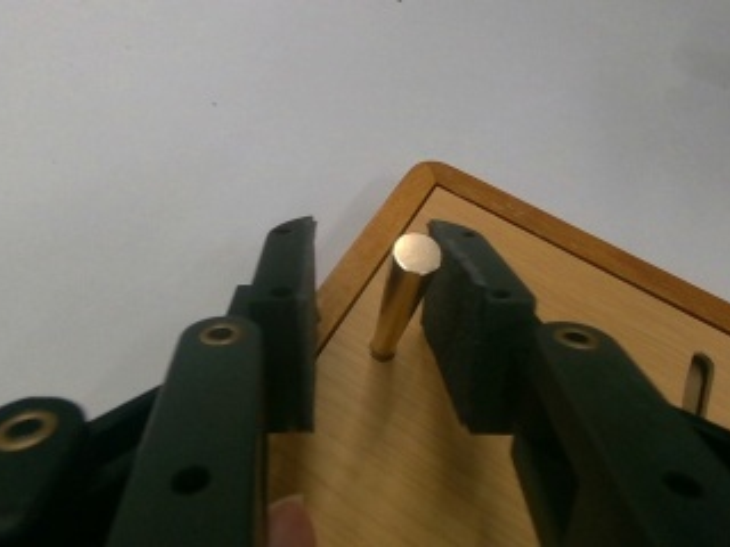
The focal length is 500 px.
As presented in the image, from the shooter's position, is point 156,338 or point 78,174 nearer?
point 156,338

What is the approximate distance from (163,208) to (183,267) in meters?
0.023

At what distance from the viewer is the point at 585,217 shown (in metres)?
0.172

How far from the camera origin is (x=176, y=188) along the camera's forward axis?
0.509 feet

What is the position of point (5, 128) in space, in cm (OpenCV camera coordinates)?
(-12.1, -4.9, 15.9)

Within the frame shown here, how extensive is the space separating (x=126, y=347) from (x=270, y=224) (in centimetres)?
5.5

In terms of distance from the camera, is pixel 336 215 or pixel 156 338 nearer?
pixel 156 338

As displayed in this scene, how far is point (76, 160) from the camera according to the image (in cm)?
15.6

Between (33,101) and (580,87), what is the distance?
0.213m

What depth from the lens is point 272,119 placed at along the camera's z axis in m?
0.177

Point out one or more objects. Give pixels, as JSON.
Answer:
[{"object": "pin", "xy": [400, 299]}]

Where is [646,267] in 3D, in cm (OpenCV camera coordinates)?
(7.5, -0.2, 13.6)

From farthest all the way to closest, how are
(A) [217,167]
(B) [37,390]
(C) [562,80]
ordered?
(C) [562,80] → (A) [217,167] → (B) [37,390]

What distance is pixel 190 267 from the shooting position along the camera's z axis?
0.141 metres

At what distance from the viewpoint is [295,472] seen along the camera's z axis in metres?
0.093

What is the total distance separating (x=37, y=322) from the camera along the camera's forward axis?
0.125 meters

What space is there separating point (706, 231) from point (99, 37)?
0.779 ft

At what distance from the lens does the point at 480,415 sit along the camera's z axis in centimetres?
8.2
